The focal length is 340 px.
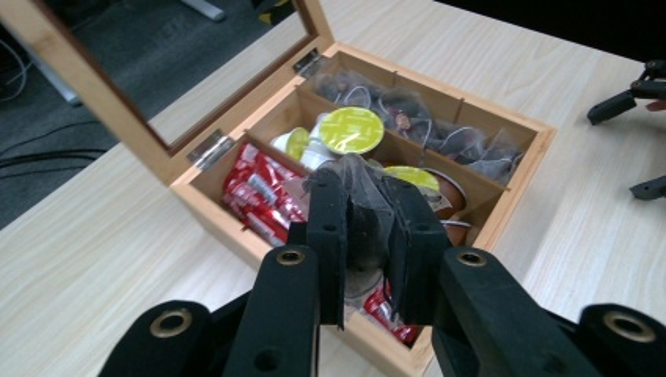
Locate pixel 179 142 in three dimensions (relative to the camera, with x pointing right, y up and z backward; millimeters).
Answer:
(-127, 39, -282)

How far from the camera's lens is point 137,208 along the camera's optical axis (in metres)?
0.361

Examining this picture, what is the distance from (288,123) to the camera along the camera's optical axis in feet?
1.150

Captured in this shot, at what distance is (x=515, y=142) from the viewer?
29.9cm

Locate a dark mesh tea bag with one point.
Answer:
(362, 212)

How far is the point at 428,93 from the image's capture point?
32.6cm

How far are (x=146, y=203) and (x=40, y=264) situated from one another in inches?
4.36

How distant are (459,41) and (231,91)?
1.081 feet

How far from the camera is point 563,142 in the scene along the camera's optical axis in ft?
1.206

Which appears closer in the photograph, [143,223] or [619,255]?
[619,255]

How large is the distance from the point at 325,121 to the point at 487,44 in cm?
31.3

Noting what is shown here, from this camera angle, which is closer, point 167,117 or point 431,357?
point 431,357

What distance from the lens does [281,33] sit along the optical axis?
14.32 inches

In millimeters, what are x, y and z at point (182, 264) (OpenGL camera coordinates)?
(-142, -72, -322)

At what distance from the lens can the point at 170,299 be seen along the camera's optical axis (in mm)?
304

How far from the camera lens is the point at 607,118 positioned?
0.365 metres
